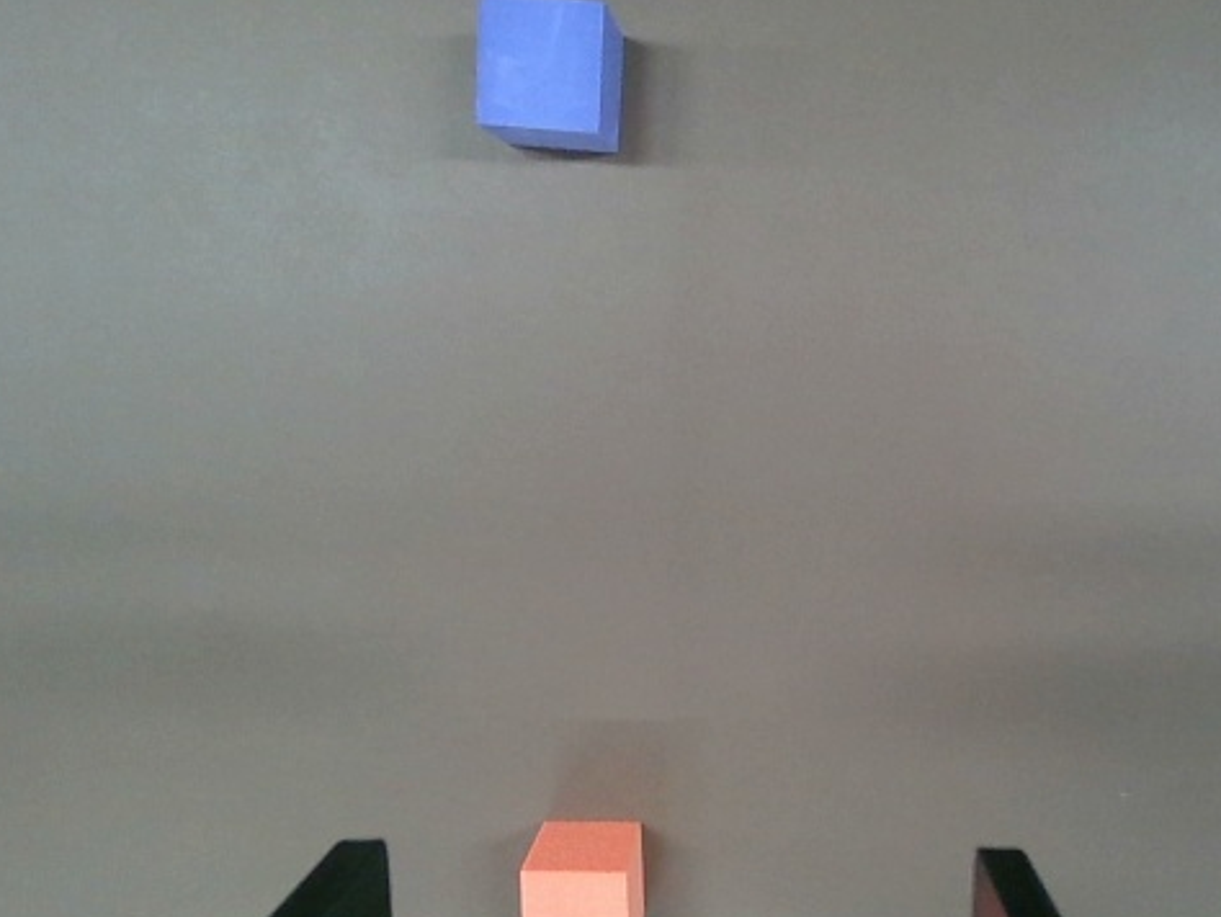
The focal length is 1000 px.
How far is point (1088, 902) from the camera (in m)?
0.614
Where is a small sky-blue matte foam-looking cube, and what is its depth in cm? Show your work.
Pixel: (547, 50)
Edges: (478, 70), (622, 76)
Size in the image = sqrt((622 - 478)^2 + (76 - 70)^2) = 144 px
Actual size: about 7.0 cm
Distance = focal length * actual size / size in the image = 1000 * 7.0 / 144 = 48.6 cm
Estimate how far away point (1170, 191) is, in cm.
53.3
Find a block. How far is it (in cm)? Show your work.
Pixel: (580, 874)
Edges: (521, 897), (642, 897)
Size in the image = 642 - 521 = 121 px
Actual size: about 6.8 cm
Distance = focal length * actual size / size in the image = 1000 * 6.8 / 121 = 56.2 cm
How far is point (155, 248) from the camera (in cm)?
54.6
